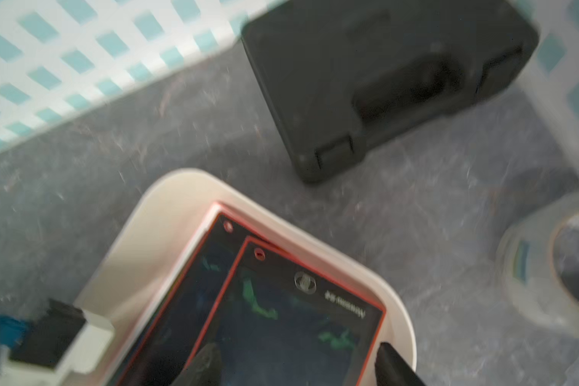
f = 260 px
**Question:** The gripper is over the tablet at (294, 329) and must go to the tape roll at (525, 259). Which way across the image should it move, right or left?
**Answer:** right

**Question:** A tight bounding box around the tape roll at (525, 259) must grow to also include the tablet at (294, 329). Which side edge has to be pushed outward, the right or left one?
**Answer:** left

